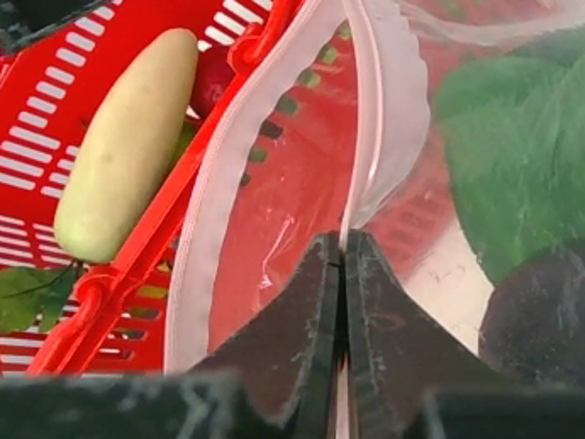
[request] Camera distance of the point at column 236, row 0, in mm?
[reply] 635 mm
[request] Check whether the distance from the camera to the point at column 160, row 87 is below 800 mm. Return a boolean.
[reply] True
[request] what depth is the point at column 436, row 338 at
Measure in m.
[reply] 0.090 m
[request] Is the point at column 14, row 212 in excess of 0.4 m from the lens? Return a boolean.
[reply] True
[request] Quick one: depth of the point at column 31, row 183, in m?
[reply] 0.641 m
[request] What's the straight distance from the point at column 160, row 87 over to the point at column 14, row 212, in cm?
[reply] 17.6 cm
